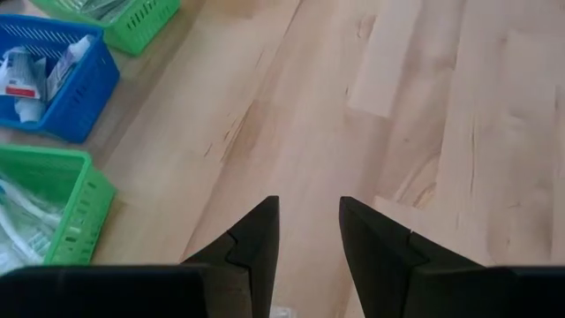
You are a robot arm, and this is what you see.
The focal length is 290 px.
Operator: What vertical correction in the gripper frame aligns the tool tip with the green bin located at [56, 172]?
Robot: You'd move 34 mm down.
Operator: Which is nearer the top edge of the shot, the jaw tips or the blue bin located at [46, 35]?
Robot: The blue bin located at [46, 35] is nearer the top of the shot than the jaw tips.
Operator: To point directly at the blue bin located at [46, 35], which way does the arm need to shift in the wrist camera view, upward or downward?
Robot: Nudge it up.
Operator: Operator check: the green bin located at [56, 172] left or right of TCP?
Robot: Easy: left.
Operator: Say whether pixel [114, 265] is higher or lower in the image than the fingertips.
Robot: In the image, pixel [114, 265] appears lower than the fingertips.
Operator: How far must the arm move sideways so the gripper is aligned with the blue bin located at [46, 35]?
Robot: 254 mm to the left.
